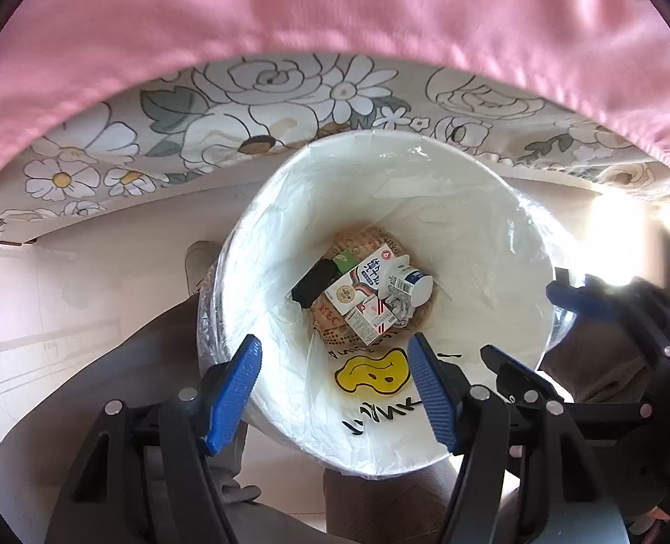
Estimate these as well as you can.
what depth is the milk carton at (x=361, y=282) at -> 410 millimeters
Which is at less depth: the white yogurt cup at (x=413, y=282) or the floral sheet at (x=253, y=107)? -> the floral sheet
From where this photo was taken, how far away is the black cylinder at (x=314, y=282)? -> 395 millimeters
From this vantage point, how far off is the white trash bin at (x=482, y=224)? -> 199 millimeters
For this photo, is the spot at (x=167, y=340) or the small red-and-white carton at (x=372, y=323) closer to the camera? -> the spot at (x=167, y=340)
Which one is closer up, the spot at (x=295, y=345) or the spot at (x=316, y=68)? -> the spot at (x=316, y=68)
Give me the depth of the spot at (x=235, y=75). -> 90 millimeters
distance camera the spot at (x=495, y=229) -> 186 millimeters
